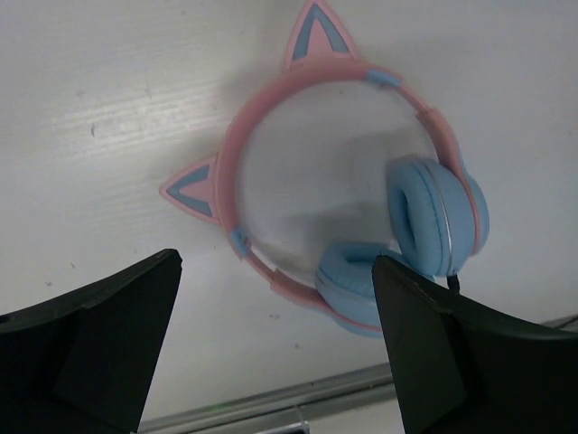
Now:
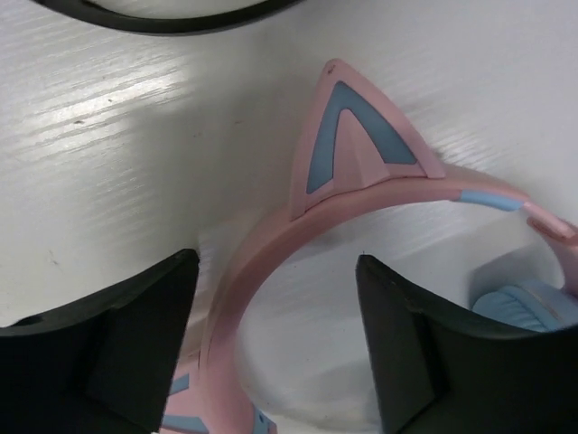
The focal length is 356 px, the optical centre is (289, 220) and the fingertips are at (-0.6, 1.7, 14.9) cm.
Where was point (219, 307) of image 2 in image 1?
[233, 125]
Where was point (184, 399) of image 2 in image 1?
[202, 186]
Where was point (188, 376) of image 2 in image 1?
[208, 167]
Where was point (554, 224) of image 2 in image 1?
[420, 103]
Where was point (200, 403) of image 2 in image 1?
[213, 193]
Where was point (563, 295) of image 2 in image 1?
[439, 164]
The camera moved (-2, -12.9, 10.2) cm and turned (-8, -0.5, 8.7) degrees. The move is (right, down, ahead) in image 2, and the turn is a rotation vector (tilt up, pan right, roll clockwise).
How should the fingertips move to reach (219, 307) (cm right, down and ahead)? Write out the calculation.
Same point in image 1: (233, 125)
Lens distortion: small
Corrected for the turn = (233, 125) rotated by (8, 0.5, -8.7) degrees = (215, 80)
Disparity in y = 80 - 307 = -227 px
Pixels from centre = 80 - 220 = -140 px
Depth = (focal length * move down - pixels from centre * move ahead) / disparity = (356 * (-12.9) - (-140) * 10.2) / (-227) = (-4592.4 - (-1428)) / (-227) = -3164.4 / (-227) = 13.9 cm
Right of the camera = (x - centre x) * depth / focal length = (219 - 289) * 13.9 / 356 = -2.7 cm
Down from the camera = (y - centre y) * depth / focal length = (307 - 220) * 13.9 / 356 = 3.4 cm
From the fingertips = (right, down, depth) - fingertips = (-2.7, 3.4, 13.9) - (-0.6, 1.7, 14.9) = (-2.1, 1.7, -1.0) cm
Between the fingers? maybe
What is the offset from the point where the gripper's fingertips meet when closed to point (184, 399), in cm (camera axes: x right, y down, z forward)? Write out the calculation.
Same point in image 1: (202, 186)
Lens distortion: small
Corrected for the turn = (202, 186) rotated by (8, 0.5, -8.7) degrees = (195, 149)
Disparity in y = 149 - 399 = -250 px
Pixels from centre = 149 - 220 = -71 px
Depth = (focal length * move down - pixels from centre * move ahead) / disparity = (356 * (-12.9) - (-71) * 10.2) / (-250) = (-4592.4 - (-724.2)) / (-250) = -3868.2 / (-250) = 15.5 cm
Right of the camera = (x - centre x) * depth / focal length = (184 - 289) * 15.5 / 356 = -4.6 cm
Down from the camera = (y - centre y) * depth / focal length = (399 - 220) * 15.5 / 356 = 7.8 cm
From the fingertips = (right, down, depth) - fingertips = (-4.6, 7.8, 15.5) - (-0.6, 1.7, 14.9) = (-4.0, 6.1, 0.6) cm
Between the fingers? no
